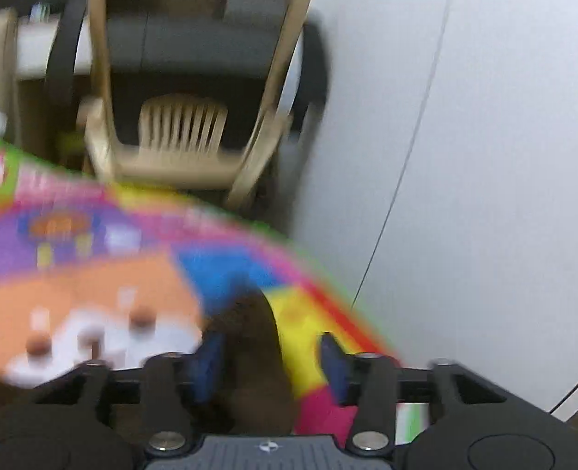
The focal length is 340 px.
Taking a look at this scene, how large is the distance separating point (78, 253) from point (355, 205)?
20.54 inches

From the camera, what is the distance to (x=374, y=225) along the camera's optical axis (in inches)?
24.18

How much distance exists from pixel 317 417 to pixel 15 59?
1.24m

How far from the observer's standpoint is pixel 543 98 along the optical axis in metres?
0.27

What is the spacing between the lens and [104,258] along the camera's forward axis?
286 mm

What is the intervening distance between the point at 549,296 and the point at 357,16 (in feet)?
2.12

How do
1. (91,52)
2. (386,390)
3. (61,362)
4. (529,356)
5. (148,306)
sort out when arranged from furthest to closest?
(91,52)
(529,356)
(148,306)
(61,362)
(386,390)

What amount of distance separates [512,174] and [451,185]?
106mm

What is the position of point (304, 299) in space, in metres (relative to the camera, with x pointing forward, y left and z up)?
(0.290, -0.013, -0.055)

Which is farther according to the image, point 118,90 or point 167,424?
point 118,90

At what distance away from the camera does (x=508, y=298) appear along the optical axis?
0.32 m

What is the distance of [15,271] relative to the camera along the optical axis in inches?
9.52

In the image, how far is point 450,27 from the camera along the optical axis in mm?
381

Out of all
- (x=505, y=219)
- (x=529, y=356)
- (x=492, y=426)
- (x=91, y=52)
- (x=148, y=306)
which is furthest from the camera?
(x=91, y=52)

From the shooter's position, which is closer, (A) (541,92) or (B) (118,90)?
(A) (541,92)

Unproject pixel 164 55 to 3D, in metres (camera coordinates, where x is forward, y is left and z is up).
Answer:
(0.621, 0.258, 0.387)

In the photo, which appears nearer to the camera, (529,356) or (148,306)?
(148,306)

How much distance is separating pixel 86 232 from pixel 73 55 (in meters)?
0.48

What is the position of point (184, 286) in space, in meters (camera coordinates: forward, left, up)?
(0.275, 0.088, -0.043)

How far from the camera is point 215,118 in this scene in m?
0.72

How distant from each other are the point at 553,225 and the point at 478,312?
0.15 meters

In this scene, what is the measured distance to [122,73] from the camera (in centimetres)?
62.4

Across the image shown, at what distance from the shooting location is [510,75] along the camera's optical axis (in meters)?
0.30
